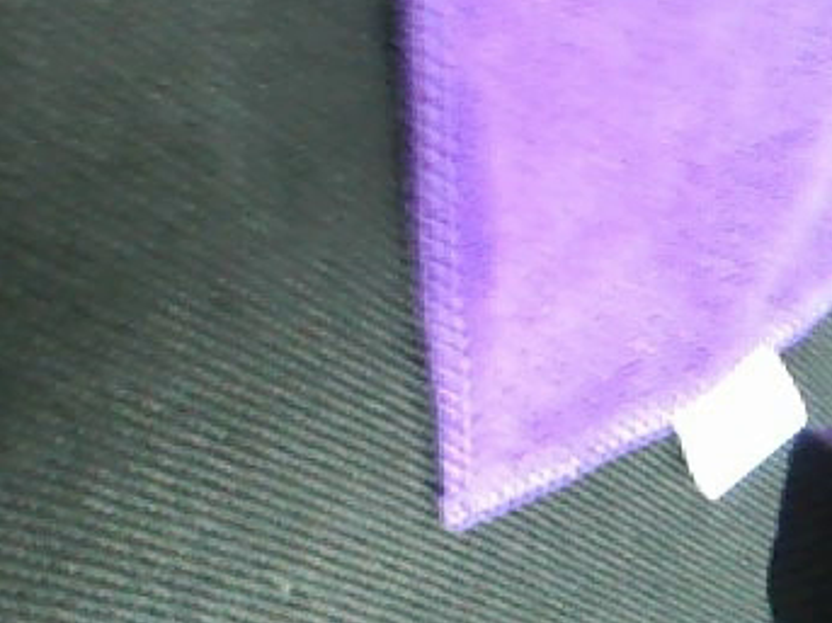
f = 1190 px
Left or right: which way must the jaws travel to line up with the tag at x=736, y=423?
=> right
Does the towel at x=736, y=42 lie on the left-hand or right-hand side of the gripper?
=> right
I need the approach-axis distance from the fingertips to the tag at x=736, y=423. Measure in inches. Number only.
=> 2.8
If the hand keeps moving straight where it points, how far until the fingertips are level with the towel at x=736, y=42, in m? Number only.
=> 0.079
